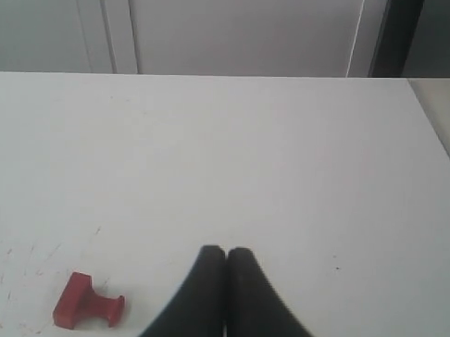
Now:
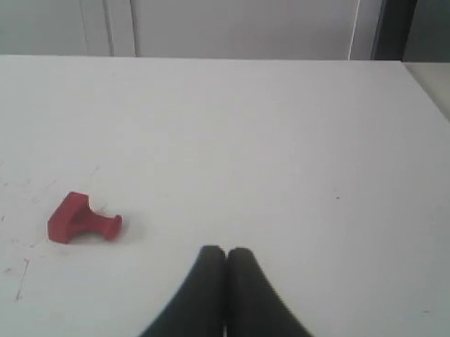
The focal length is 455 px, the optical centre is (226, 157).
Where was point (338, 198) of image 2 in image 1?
[338, 268]
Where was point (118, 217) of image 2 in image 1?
[121, 297]
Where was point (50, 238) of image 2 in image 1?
[56, 323]
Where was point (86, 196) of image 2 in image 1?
[89, 277]
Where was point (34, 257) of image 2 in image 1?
out of view
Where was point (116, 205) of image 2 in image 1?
[118, 279]
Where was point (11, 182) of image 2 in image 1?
[14, 250]
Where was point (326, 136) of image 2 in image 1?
[327, 184]
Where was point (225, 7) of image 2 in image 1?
[225, 4]
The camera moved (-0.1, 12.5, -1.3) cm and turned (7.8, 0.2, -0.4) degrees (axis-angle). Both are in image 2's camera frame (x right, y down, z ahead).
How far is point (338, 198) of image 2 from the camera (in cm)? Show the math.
In image 1: (338, 268)
Lens distortion: small
Without the rotation = (338, 268) rotated by (-7.8, -0.2, 0.4) degrees = (340, 337)
Disparity in y = 337 - 198 = 139 px
Pixels from centre = 337 - 157 = 180 px
Depth = (focal length * move down - pixels from centre * move ahead) / disparity = (455 * 12.5 - 180 * (-1.3)) / 139 = (5687.5 - (-234)) / 139 = 5921.5 / 139 = 42.6 cm
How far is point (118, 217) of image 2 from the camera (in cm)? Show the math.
In image 1: (121, 297)
Lens distortion: small
Without the rotation = (121, 297) rotated by (-7.8, -0.2, 0.4) degrees = (112, 368)
Disparity in y = 368 - 217 = 151 px
Pixels from centre = 368 - 157 = 211 px
Depth = (focal length * move down - pixels from centre * move ahead) / disparity = (455 * 12.5 - 211 * (-1.3)) / 151 = (5687.5 - (-274.3)) / 151 = 5961.8 / 151 = 39.5 cm
